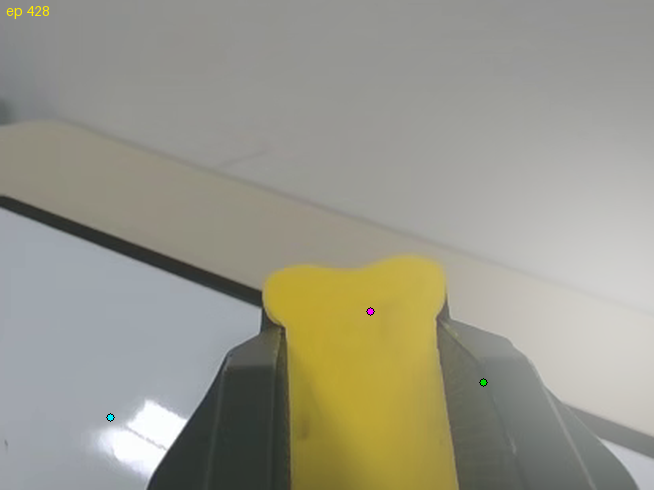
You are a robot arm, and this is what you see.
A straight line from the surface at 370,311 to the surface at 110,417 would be 7 cm long.
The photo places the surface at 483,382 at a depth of 8 cm.
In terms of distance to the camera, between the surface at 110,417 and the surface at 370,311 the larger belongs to the surface at 110,417.
